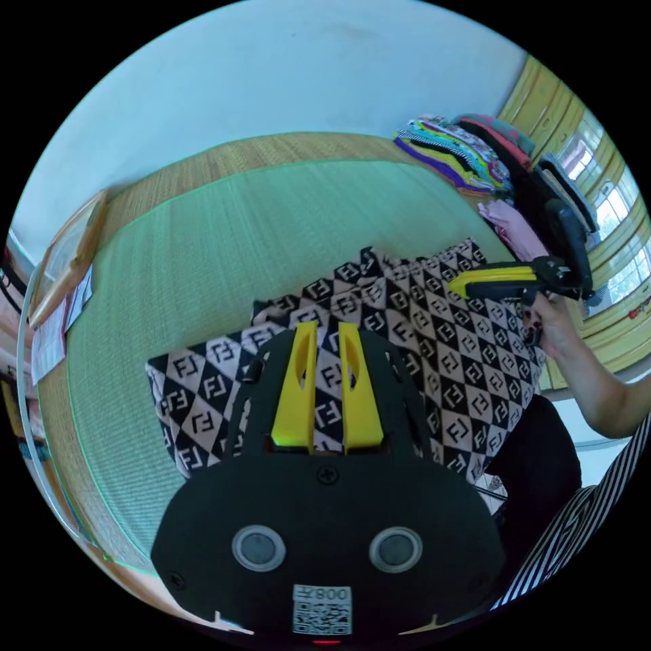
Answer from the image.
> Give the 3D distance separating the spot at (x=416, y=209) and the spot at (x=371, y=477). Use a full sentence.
The real-world distance between the spot at (x=416, y=209) and the spot at (x=371, y=477) is approximately 39.2 centimetres.
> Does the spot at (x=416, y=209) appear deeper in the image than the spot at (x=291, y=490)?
yep
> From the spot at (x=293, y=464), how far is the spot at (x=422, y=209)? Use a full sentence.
The straight-line distance between the spot at (x=293, y=464) and the spot at (x=422, y=209) is 41.0 centimetres.
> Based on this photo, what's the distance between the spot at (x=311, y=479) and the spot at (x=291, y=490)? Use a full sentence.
The distance from the spot at (x=311, y=479) to the spot at (x=291, y=490) is 0.7 centimetres.
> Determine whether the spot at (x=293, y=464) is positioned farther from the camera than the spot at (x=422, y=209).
nope
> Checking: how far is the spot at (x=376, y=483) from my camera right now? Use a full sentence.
The camera is separated from the spot at (x=376, y=483) by 4.4 centimetres.
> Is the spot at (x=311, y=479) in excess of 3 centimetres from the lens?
yep
